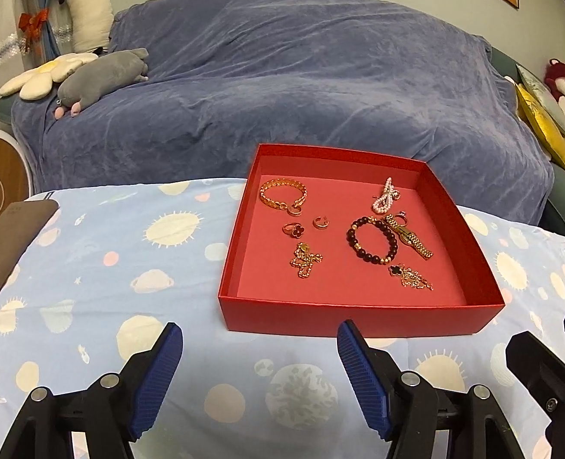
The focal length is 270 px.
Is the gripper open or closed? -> It is open.
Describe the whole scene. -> A red tray-like box holding several pieces of jewellery sits on a light blue patterned cloth. Behind it is a large seat draped in a grey-blue cover, with soft toys and cushions near its ends. Dark gripper fingers reach in from the bottom of the picture.
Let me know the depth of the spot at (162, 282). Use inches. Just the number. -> 9
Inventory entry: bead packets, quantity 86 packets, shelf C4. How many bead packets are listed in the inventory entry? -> 86 packets
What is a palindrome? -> A palindrome is a word or phrase that reads the same forwards and backwards, such as "level".
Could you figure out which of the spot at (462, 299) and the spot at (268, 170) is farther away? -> spot at (268, 170)
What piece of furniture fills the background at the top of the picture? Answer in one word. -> Sofa
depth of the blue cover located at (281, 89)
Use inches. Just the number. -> 29
